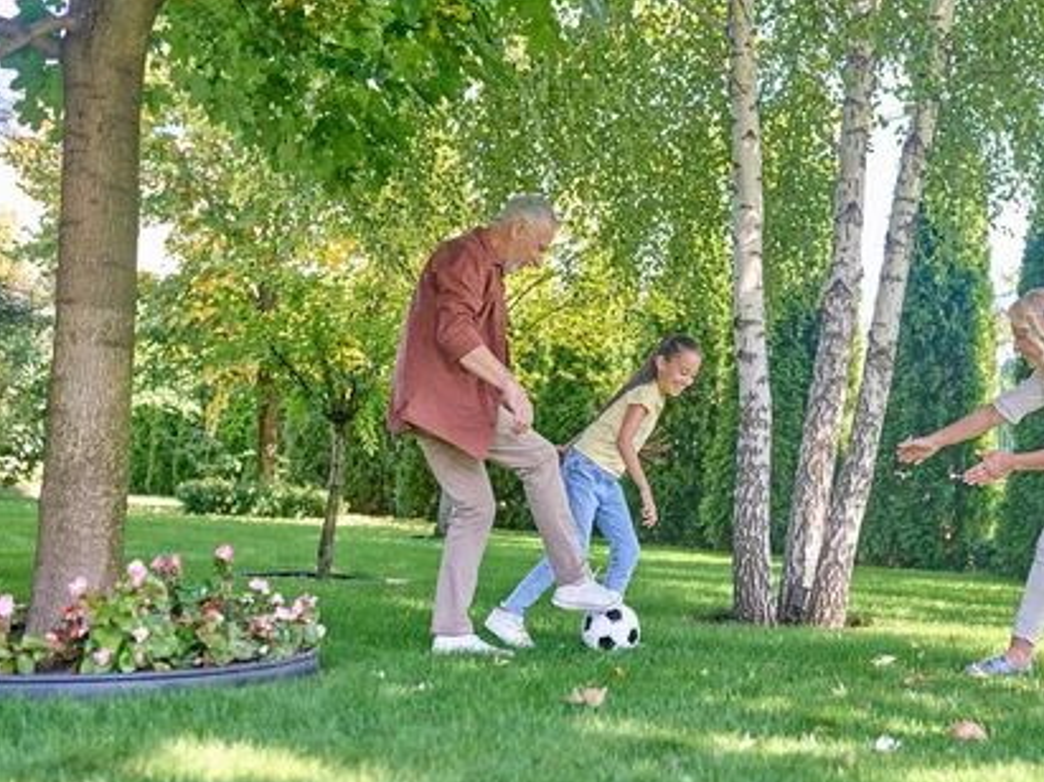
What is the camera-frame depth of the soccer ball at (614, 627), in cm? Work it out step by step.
Edges: (581, 629), (641, 629)
Real span across the line of sight ≈ 28.0 cm
Span in the image = 641 − 581 = 60 px
Focal length ≈ 1300 px
Depth = focal length × real span / span in the image = 1300 × 28.0 / 60 = 606.7 cm
